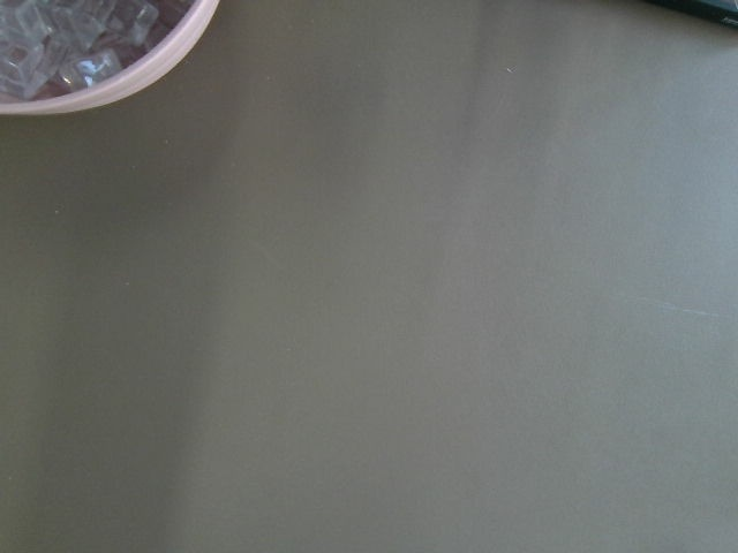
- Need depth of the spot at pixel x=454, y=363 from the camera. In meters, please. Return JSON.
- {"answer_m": 0.344}
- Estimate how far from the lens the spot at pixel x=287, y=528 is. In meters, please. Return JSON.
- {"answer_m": 0.341}
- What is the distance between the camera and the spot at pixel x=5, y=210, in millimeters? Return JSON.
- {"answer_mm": 309}
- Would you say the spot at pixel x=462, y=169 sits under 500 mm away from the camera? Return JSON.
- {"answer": true}
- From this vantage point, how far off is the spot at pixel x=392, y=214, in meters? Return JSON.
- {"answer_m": 0.332}
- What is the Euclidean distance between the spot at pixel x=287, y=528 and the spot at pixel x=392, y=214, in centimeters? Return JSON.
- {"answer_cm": 21.1}
